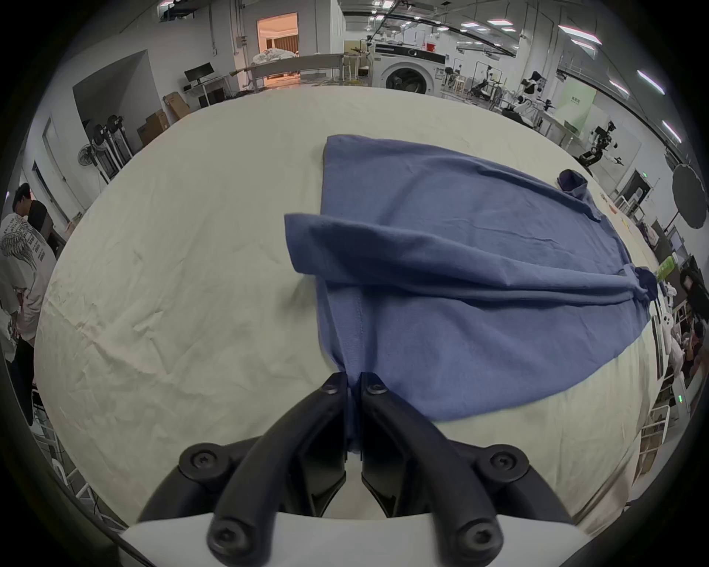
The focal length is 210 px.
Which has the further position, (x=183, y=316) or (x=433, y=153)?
(x=433, y=153)

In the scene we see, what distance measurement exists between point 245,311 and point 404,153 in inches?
9.52

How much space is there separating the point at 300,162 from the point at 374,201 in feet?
0.367

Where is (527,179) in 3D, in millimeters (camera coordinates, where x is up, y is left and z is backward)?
(163, -267, -225)

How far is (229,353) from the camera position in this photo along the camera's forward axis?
119mm

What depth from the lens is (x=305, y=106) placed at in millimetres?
362

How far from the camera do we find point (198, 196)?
192mm

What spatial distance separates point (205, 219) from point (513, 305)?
0.332 metres

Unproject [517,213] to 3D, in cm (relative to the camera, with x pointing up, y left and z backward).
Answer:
(9.3, -21.3, -21.0)

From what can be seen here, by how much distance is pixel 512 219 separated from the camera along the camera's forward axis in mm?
206

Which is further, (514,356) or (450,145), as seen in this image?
(450,145)

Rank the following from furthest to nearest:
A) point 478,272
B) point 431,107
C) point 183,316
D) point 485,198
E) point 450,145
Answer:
point 431,107 > point 450,145 > point 485,198 > point 478,272 > point 183,316

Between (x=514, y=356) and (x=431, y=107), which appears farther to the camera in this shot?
(x=431, y=107)

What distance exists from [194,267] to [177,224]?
0.081 m

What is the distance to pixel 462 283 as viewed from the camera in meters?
0.165

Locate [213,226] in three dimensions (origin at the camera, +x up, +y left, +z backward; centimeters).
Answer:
(5.6, 13.6, -16.8)

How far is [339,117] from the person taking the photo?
0.310m

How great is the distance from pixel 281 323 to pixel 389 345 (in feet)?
0.267

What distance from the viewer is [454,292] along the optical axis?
16.6 cm

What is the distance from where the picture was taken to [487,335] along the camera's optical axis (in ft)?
0.539

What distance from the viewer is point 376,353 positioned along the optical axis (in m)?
0.150

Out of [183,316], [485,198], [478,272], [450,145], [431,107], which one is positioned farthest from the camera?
[431,107]

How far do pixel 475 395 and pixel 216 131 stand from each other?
24.62 inches
